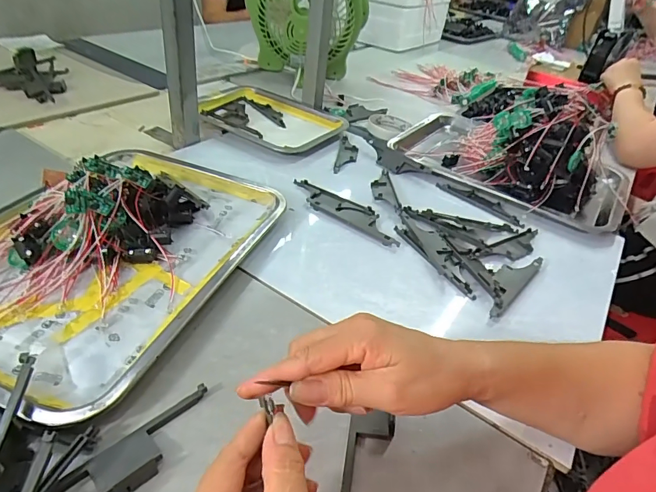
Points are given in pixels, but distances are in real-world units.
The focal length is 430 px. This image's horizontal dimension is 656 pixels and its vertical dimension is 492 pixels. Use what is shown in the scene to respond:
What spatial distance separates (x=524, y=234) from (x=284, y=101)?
0.505 m

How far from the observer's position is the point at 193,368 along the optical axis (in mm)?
355

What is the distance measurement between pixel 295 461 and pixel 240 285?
247 millimetres

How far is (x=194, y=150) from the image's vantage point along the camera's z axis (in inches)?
25.68

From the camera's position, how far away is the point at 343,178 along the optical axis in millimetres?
644

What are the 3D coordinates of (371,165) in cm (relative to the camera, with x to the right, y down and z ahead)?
(7.1, -12.9, 69.2)

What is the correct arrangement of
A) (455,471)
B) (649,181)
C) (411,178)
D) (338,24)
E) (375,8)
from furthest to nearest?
(375,8) > (649,181) > (338,24) > (411,178) > (455,471)

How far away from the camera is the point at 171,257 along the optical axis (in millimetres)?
451

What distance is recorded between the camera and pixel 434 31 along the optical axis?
1.523 m

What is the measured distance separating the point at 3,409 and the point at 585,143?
0.727m

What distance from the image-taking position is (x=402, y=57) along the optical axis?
1417 millimetres

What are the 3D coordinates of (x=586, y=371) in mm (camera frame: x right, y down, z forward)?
(185, 89, 308)

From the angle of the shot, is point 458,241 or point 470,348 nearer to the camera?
point 470,348

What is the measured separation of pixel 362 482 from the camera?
303 millimetres

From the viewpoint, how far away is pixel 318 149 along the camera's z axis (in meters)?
0.697

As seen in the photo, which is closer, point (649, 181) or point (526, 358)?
point (526, 358)

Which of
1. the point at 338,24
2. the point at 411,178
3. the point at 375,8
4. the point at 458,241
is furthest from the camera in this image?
the point at 375,8

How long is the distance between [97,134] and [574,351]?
2.370 feet

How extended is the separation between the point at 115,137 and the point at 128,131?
0.085 ft

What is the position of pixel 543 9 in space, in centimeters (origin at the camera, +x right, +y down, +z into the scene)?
(87.7, -96.5, 175.7)

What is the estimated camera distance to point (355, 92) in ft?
3.559

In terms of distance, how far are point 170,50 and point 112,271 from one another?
1.111ft

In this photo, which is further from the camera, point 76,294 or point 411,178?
point 411,178
